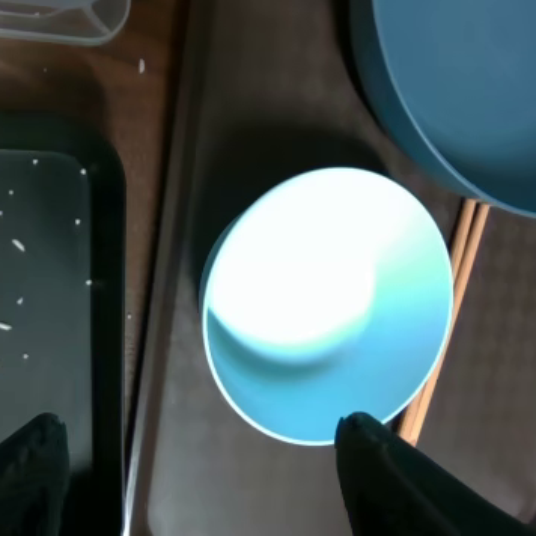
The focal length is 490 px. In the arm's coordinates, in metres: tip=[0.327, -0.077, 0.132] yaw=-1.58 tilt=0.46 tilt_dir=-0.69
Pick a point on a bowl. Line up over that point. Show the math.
Bowl: pixel (327, 289)
Spot straight below the gripper: (118, 326)
Error right in the image ~ 0.112 m
Error up in the image ~ 0.005 m
Image right, in the arm's axes = (cos(yaw), sin(yaw)) = (cos(-1.58), sin(-1.58)) = (-0.009, -1.000)
Image up, in the arm's axes = (-sin(yaw), cos(yaw)) = (1.000, -0.009)
Move = error right * image right + error up * image up = 0.112 * (-0.009, -1.000) + 0.005 * (1.000, -0.009) = (0.004, -0.112) m
New position = tip + move = (0.327, -0.077) + (0.004, -0.112) = (0.331, -0.189) m
Length of the move = sqrt(0.004**2 + (-0.112)**2) = 0.112 m
Lined up already (within 0.02 m)? 0.112 >= 0.02, so no
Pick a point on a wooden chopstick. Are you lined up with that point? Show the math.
Wooden chopstick: pixel (464, 243)
Spot straight below the gripper: (118, 326)
Error right in the image ~ 0.197 m
Error up in the image ~ 0.029 m
Image right, in the arm's axes = (cos(yaw), sin(yaw)) = (cos(-1.58), sin(-1.58)) = (-0.009, -1.000)
Image up, in the arm's axes = (-sin(yaw), cos(yaw)) = (1.000, -0.009)
Move = error right * image right + error up * image up = 0.197 * (-0.009, -1.000) + 0.029 * (1.000, -0.009) = (0.027, -0.197) m
New position = tip + move = (0.327, -0.077) + (0.027, -0.197) = (0.354, -0.274) m
Length of the move = sqrt(0.027**2 + (-0.197)**2) = 0.199 m
Lined up (within 0.02 m)? 0.199 >= 0.02, so no
